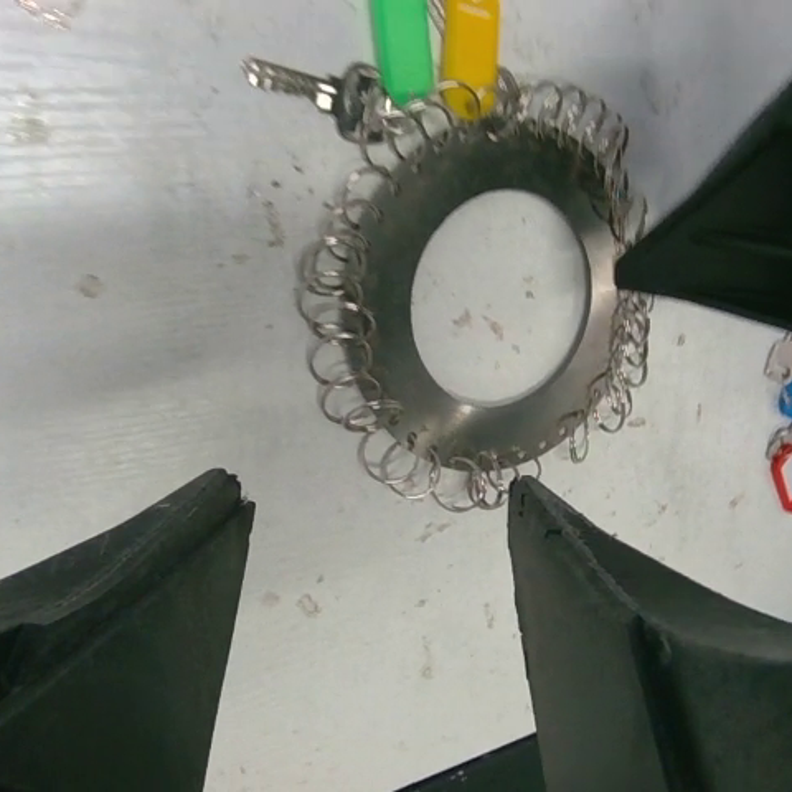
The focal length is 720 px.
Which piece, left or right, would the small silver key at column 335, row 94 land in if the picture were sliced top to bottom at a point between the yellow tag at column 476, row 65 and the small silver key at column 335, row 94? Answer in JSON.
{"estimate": "left"}
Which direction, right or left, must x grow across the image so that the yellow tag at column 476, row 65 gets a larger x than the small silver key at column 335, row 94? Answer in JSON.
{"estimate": "right"}
